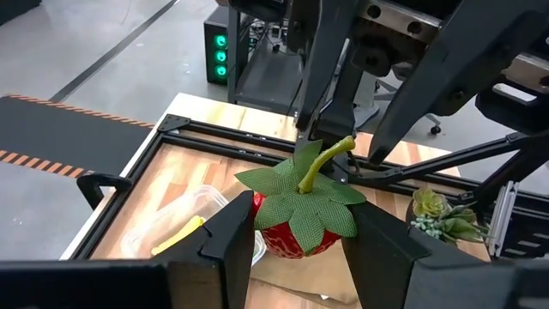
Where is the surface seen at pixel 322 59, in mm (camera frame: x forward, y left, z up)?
(125, -21, 44)

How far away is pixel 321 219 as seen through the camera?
3.62 inches

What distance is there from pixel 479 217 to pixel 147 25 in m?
3.198

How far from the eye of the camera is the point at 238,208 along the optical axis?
3.41 inches

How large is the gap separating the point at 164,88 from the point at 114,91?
1.165ft

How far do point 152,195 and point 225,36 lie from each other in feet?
5.529

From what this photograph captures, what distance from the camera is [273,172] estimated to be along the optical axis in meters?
0.111

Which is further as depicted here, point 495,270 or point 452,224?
point 452,224

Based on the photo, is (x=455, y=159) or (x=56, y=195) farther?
(x=56, y=195)

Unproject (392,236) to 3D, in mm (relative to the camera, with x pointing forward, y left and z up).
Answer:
(69, -29, -20)

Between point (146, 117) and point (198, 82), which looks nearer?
point (146, 117)

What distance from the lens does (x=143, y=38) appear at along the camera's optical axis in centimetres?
263.5

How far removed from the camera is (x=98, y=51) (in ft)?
7.874

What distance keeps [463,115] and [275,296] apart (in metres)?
2.561

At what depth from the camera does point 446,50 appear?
109 mm

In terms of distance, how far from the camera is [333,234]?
93mm

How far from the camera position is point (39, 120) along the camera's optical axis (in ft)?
5.780

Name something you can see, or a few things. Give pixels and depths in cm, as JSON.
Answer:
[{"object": "red toy strawberry", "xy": [295, 225], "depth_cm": 9.1}]
